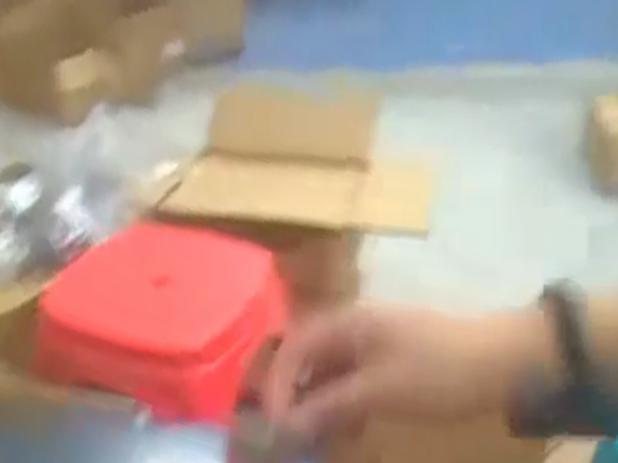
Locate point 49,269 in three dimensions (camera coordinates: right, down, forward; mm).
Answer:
(-395, 57, 1314)

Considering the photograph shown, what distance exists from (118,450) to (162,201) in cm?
77.7

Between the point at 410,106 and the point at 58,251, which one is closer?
the point at 58,251

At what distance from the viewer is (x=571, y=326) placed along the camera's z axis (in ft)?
1.42

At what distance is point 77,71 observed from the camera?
2.55m

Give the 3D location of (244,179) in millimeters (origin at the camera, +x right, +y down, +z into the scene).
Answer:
(-121, -98, 1623)

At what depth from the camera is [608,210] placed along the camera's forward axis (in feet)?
6.83

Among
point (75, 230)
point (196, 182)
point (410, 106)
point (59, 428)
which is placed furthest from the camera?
point (410, 106)

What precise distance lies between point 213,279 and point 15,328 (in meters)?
0.27

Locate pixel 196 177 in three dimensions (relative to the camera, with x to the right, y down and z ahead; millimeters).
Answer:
(-212, -102, 1645)

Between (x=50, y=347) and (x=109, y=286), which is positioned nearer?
(x=50, y=347)

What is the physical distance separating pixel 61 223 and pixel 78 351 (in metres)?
0.33

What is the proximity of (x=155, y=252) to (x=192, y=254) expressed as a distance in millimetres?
50

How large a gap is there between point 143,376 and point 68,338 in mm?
101

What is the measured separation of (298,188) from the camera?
163.2 centimetres

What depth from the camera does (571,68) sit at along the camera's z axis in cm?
250.7

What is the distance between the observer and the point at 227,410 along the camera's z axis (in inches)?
42.15

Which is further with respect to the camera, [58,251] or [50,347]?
[58,251]

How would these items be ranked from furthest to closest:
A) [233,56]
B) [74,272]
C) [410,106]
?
[233,56], [410,106], [74,272]

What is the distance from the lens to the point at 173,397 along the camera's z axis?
1.06 m

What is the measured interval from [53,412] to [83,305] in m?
0.24

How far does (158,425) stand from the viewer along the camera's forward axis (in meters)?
1.00

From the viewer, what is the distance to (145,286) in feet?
3.90
